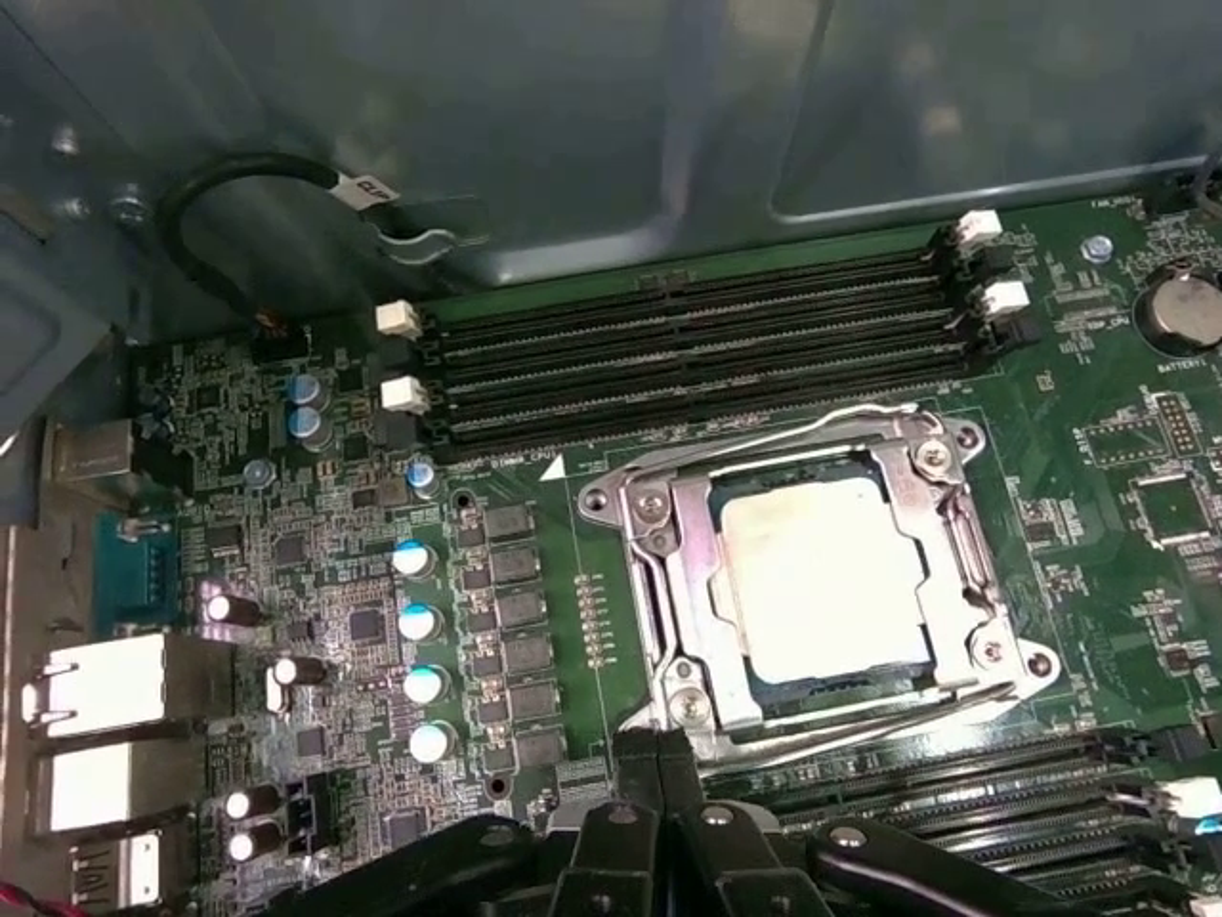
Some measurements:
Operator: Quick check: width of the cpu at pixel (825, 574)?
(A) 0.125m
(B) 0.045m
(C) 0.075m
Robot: (B) 0.045m
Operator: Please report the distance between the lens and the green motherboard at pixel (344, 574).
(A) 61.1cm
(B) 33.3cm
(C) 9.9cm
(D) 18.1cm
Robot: (D) 18.1cm
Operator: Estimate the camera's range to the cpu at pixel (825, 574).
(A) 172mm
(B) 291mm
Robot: (A) 172mm
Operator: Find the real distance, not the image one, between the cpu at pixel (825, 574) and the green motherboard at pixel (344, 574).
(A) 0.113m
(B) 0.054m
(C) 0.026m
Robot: (A) 0.113m
